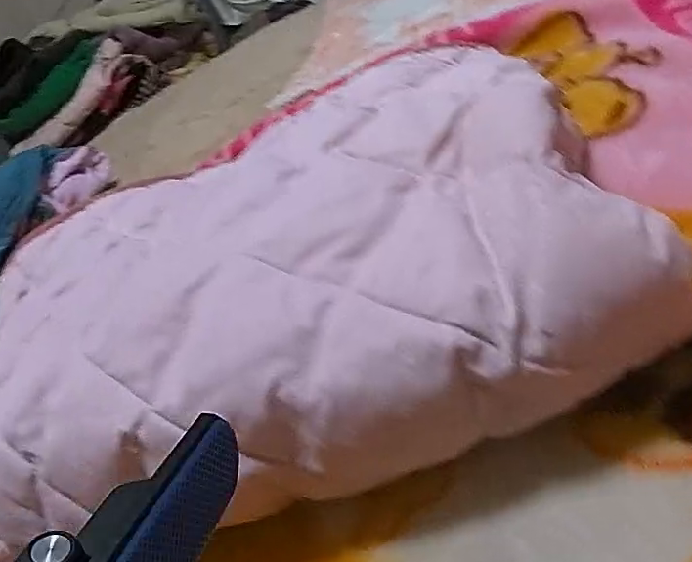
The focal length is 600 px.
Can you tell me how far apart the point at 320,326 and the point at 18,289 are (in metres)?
0.380

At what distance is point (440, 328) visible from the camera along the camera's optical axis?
199 millimetres

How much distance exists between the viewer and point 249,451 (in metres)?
0.228

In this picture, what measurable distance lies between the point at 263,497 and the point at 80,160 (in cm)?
104.6

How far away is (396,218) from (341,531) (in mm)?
140

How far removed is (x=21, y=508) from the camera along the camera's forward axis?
29.7 cm

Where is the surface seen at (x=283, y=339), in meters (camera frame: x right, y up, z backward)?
(-0.024, -0.022, -0.226)

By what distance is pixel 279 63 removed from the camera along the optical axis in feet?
3.713

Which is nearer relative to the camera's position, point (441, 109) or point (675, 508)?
point (675, 508)

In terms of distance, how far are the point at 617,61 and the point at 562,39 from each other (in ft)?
0.290

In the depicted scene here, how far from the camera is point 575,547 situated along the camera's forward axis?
0.617 feet

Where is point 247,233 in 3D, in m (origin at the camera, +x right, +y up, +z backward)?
(-0.047, 0.022, -0.280)

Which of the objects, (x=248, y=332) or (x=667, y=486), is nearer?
(x=667, y=486)

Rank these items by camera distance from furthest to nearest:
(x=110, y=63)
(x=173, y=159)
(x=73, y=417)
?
(x=110, y=63) → (x=173, y=159) → (x=73, y=417)

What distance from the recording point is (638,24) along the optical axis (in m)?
0.430

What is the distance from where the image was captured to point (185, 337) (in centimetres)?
25.4

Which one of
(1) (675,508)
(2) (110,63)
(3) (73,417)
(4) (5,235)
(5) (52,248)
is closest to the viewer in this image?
(1) (675,508)

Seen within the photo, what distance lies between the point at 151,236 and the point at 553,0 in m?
0.416

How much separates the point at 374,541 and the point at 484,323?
11.4 cm

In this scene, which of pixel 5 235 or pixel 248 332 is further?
pixel 5 235

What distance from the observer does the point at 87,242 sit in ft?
1.359

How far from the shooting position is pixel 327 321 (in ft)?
0.731

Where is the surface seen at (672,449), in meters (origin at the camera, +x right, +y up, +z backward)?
(0.118, -0.064, -0.191)
